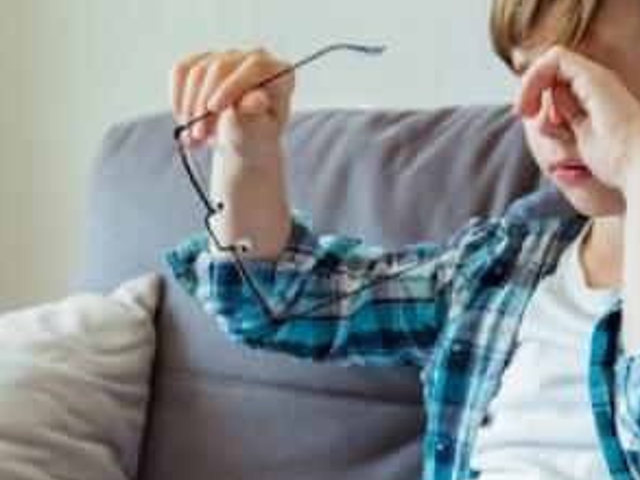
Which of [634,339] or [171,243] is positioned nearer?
[634,339]

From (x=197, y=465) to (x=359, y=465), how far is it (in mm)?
193

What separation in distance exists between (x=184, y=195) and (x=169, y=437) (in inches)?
9.5

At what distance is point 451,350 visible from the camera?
1.08 meters

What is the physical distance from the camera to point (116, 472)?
1.34 m

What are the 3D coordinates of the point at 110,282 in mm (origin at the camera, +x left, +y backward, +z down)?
(219, -1505, 44)

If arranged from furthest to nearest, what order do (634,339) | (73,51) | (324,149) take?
(73,51), (324,149), (634,339)

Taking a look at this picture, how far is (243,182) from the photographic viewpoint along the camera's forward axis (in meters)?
1.15

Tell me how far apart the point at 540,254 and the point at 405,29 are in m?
0.62

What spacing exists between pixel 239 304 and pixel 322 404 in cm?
15

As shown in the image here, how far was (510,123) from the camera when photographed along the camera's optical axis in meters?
1.23

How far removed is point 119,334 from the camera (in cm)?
138

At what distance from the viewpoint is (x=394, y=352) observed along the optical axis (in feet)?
3.83

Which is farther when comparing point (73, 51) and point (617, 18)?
point (73, 51)

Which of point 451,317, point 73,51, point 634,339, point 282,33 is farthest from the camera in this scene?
point 73,51

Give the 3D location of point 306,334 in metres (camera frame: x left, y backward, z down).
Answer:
(0.01, -1.17, 0.08)

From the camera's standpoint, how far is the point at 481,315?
1083 millimetres

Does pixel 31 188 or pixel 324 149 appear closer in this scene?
pixel 324 149

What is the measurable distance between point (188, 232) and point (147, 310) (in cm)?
9

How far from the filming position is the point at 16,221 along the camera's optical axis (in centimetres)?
239

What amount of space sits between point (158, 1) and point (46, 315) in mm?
751

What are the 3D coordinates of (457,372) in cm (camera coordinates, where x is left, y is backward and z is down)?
(-11, -108, 10)

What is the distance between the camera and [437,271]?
3.77 ft
